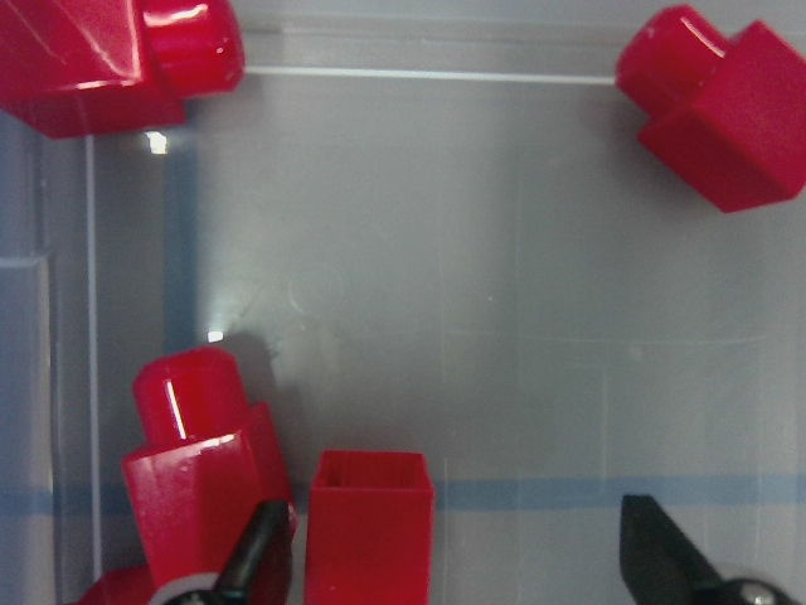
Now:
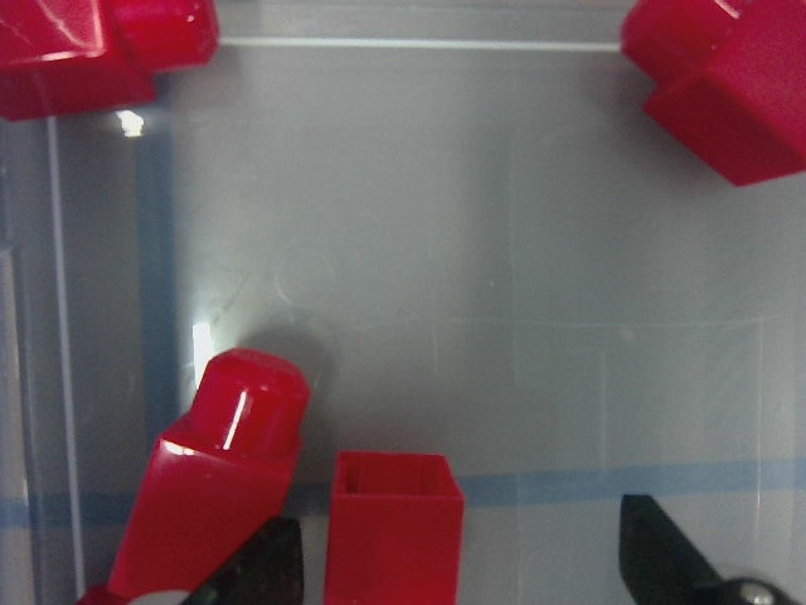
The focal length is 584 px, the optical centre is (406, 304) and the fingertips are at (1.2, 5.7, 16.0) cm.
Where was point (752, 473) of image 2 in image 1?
[754, 486]
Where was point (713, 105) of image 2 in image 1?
[700, 137]
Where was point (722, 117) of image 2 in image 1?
[709, 149]
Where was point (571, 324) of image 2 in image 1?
[572, 339]
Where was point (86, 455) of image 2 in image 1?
[107, 450]
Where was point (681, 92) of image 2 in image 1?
[672, 125]
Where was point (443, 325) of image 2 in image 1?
[446, 337]
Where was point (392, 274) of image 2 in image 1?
[398, 287]
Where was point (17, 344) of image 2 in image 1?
[49, 345]
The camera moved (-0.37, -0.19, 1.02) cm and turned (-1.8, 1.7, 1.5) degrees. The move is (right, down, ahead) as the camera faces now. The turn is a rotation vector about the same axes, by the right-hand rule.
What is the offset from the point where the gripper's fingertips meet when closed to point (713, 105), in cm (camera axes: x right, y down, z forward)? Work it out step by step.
Match in image 1: (700, 137)
Lens distortion: small
Corrected for the turn = (700, 137) rotated by (1.8, -1.7, -1.5) degrees = (677, 112)
Parallax in x = 677 - 713 = -36 px
Pixels from centre = 677 - 406 = 271 px
Depth = (focal length * move right - pixels from centre * move ahead) / parallax = (584 * (-0.37) - 271 * 1.02) / (-36) = (-216.08 - 276.42) / (-36) = -492.5 / (-36) = 13.7 cm
Right of the camera = (x - centre x) * depth / focal length = (713 - 406) * 13.7 / 584 = 7.2 cm
Down from the camera = (y - centre y) * depth / focal length = (105 - 304) * 13.7 / 584 = -4.7 cm
From the fingertips = (right, down, depth) - fingertips = (7.2, -4.7, 13.7) - (1.2, 5.7, 16.0) = (6.0, -10.4, -2.3) cm
Is that point where the fingertips would close? no
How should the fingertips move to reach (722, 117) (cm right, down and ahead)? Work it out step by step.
Match in image 1: (709, 149)
Lens distortion: small
Corrected for the turn = (709, 149) rotated by (1.8, -1.7, -1.5) degrees = (686, 124)
Parallax in x = 686 - 722 = -36 px
Pixels from centre = 686 - 406 = 280 px
Depth = (focal length * move right - pixels from centre * move ahead) / parallax = (584 * (-0.37) - 280 * 1.02) / (-36) = (-216.08 - 285.6) / (-36) = -501.68 / (-36) = 13.9 cm
Right of the camera = (x - centre x) * depth / focal length = (722 - 406) * 13.9 / 584 = 7.5 cm
Down from the camera = (y - centre y) * depth / focal length = (117 - 304) * 13.9 / 584 = -4.5 cm
From the fingertips = (right, down, depth) - fingertips = (7.5, -4.5, 13.9) - (1.2, 5.7, 16.0) = (6.3, -10.2, -2.1) cm
Is that point where the fingertips would close? no
